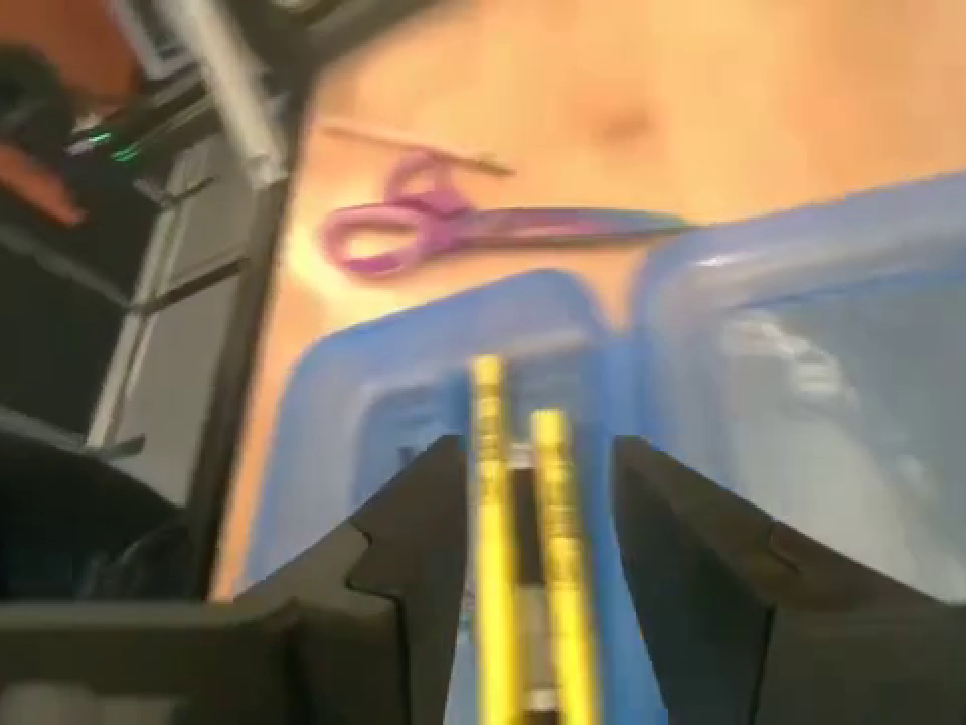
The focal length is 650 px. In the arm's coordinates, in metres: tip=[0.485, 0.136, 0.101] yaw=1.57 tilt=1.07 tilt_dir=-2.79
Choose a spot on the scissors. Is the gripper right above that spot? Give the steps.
Scissors: pixel (431, 212)
Spot straight below the gripper: (721, 605)
Gap right in the image ≈ -0.098 m
Gap up in the image ≈ 0.198 m
Image right, in the arm's axes = (cos(yaw), sin(yaw)) = (cos(1.57), sin(1.57)) = (0.001, 1.000)
Image up, in the arm's axes = (-sin(yaw), cos(yaw)) = (-1.000, 0.001)
Move = gap right × image right + gap up × image up = -0.098 × (0.001, 1.000) + 0.198 × (-1.000, 0.001) = (-0.198, -0.098) m
Goal = tip + move = (0.485, 0.136) + (-0.198, -0.098) = (0.287, 0.038) m
Length of the move = √((-0.198)² + (-0.098)²) = 0.221 m
Lined up (within 0.02 m)? 0.221 ≥ 0.02, so no
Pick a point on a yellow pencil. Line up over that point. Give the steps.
Yellow pencil: pixel (556, 486)
Spot straight below the gripper: (721, 605)
Gap right in the image ≈ -0.042 m
Gap up in the image ≈ 0.041 m
Image right, in the arm's axes = (cos(yaw), sin(yaw)) = (cos(1.57), sin(1.57)) = (0.001, 1.000)
Image up, in the arm's axes = (-sin(yaw), cos(yaw)) = (-1.000, 0.001)
Move = gap right × image right + gap up × image up = -0.042 × (0.001, 1.000) + 0.041 × (-1.000, 0.001) = (-0.041, -0.042) m
Goal = tip + move = (0.485, 0.136) + (-0.041, -0.042) = (0.444, 0.094) m
Length of the move = √((-0.041)² + (-0.042)²) = 0.059 m
Lined up already (within 0.02 m)? 0.059 ≥ 0.02, so no
